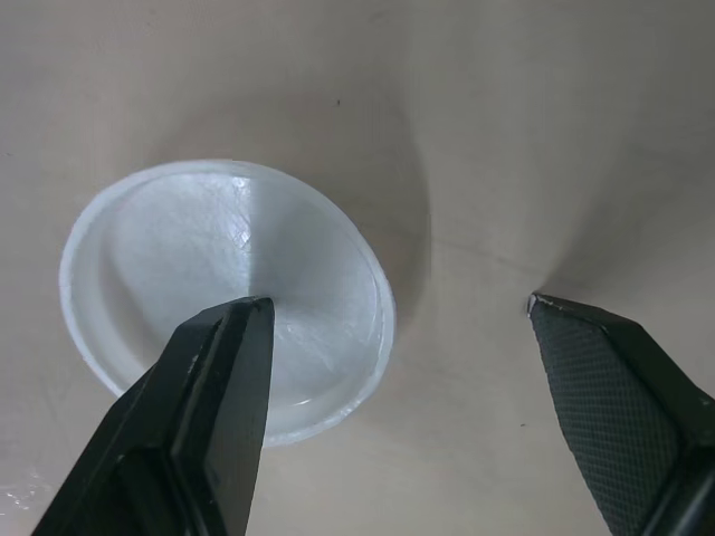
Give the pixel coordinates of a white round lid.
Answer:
(222, 296)

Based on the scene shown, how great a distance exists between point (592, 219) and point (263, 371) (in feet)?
0.245

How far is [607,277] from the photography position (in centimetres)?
9.5

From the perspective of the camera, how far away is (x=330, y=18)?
0.257 ft

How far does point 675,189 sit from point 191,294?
10.4 centimetres

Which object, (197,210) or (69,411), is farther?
(69,411)

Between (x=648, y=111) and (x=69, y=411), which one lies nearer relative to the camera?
(x=648, y=111)

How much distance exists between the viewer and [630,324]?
7.6 cm

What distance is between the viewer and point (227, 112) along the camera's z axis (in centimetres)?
8.6

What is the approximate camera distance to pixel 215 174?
8.7 cm

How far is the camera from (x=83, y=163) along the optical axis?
0.301 ft

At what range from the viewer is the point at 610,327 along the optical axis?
7.5 centimetres

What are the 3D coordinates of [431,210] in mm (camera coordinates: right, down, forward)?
(15, -13, 92)

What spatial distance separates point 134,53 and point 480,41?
65 millimetres

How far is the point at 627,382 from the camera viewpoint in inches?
2.66

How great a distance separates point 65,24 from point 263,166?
44 mm

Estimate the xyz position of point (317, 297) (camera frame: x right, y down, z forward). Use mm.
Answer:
(-9, 6, 94)
